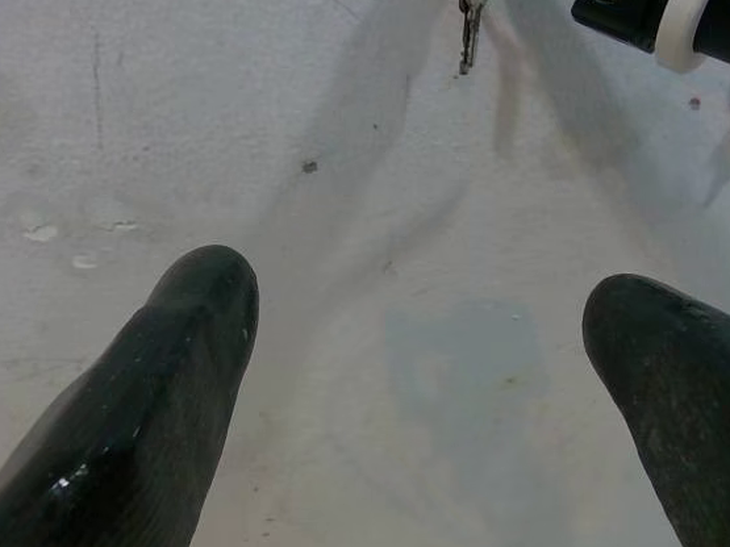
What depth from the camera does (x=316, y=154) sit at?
0.315 meters

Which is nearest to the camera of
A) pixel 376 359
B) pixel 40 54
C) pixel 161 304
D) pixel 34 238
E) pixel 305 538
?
pixel 161 304

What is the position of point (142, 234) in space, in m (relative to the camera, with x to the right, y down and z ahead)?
(-0.132, -0.023, 0.323)

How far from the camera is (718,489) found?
0.219 feet

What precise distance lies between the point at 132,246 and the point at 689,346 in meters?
0.314

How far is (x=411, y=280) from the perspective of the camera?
0.369 m

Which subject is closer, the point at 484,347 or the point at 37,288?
the point at 37,288

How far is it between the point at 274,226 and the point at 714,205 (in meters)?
0.317

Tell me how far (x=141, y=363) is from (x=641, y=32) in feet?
0.763

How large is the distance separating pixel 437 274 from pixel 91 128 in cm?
22.7

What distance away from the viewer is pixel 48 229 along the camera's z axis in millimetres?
313

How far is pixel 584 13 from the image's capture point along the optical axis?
0.222 meters

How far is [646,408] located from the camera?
0.082 meters

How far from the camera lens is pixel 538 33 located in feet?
0.978

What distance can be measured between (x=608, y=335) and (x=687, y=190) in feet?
1.108

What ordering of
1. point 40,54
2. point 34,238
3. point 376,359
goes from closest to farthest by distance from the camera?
point 40,54 → point 34,238 → point 376,359

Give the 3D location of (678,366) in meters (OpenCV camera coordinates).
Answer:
(0.045, 0.013, 0.074)

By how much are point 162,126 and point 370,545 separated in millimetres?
409

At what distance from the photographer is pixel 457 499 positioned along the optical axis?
1.609 ft

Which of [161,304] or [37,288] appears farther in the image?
[37,288]

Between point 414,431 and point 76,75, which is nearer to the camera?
point 76,75

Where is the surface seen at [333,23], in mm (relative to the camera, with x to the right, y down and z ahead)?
(-17, -133, 281)

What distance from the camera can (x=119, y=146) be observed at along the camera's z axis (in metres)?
0.296
